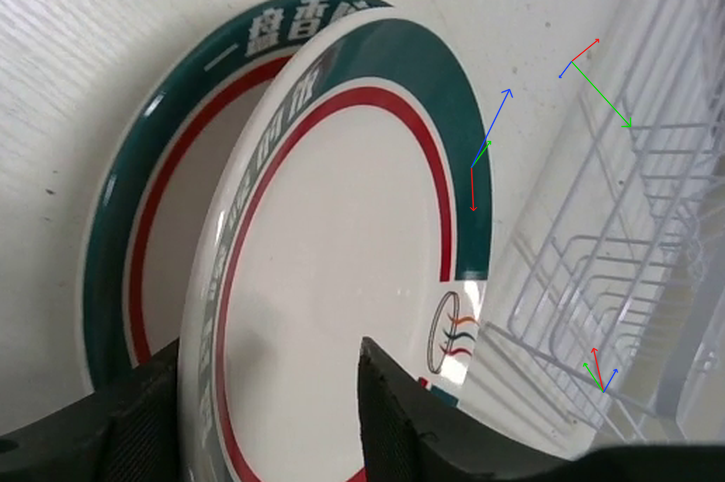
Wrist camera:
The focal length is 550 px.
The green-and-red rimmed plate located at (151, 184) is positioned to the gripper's left.
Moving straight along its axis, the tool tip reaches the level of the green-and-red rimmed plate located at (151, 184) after forty-two millimetres.
